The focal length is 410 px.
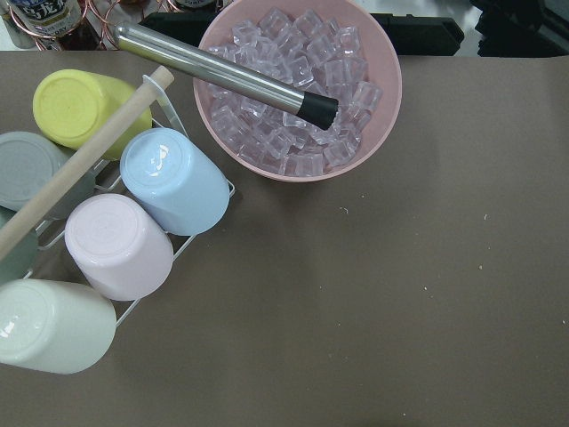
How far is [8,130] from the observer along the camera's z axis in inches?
18.05

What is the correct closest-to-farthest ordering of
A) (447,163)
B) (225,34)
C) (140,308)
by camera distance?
(225,34)
(140,308)
(447,163)

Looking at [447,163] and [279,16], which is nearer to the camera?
[279,16]

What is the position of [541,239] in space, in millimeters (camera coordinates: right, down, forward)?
(302, 28, 485)

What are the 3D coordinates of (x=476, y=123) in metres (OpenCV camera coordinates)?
(0.232, -0.112, 0.501)

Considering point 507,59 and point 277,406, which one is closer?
point 277,406

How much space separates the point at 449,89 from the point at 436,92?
17mm

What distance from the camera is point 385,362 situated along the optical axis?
450mm

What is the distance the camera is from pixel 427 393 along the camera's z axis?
0.45m

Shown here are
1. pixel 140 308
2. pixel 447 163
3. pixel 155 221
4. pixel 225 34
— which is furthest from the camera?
pixel 447 163

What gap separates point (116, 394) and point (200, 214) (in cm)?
22.6

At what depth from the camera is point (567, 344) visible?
46.8cm

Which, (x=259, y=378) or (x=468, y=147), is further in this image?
(x=468, y=147)

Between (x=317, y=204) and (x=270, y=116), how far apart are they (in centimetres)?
11.2

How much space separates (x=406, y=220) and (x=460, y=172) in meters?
0.09

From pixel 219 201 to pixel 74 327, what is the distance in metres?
0.15

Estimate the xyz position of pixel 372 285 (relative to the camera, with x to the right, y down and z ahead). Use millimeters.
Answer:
(98, 77, 462)

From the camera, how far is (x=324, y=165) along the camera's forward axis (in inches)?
16.78

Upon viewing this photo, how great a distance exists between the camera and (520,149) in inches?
19.71

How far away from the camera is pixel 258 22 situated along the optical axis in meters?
0.43

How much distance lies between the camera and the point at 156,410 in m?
0.42

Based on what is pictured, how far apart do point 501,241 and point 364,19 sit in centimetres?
29.3

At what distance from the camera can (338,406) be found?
43.9cm
